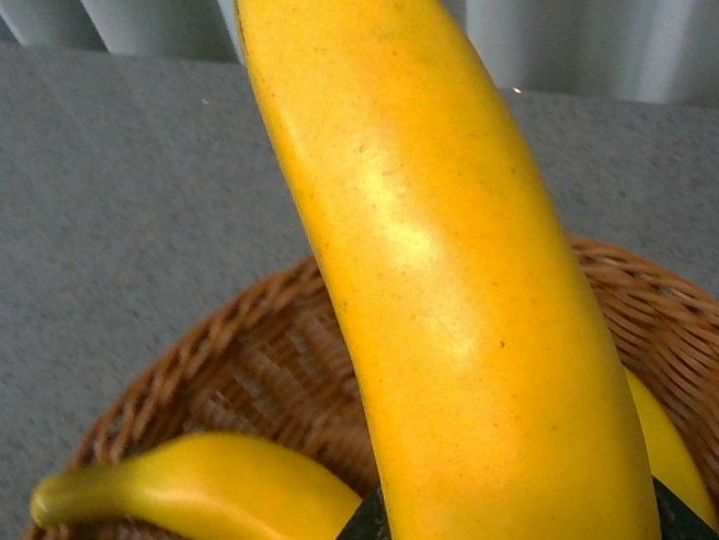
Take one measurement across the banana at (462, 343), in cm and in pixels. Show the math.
Actual size ≈ 3.2 cm
Edge pixels: (356, 370), (597, 309)
Size in pixels = sqrt((597 - 356)^2 + (370 - 309)^2) = 249 px
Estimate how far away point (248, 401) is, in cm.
23.6
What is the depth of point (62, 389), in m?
0.289
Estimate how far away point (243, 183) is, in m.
0.365
